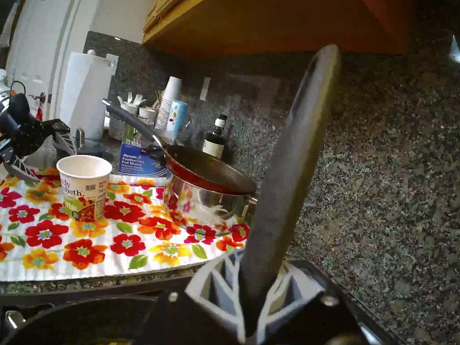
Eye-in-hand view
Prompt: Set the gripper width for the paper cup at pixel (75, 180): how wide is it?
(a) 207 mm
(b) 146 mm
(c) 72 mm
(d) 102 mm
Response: (c)

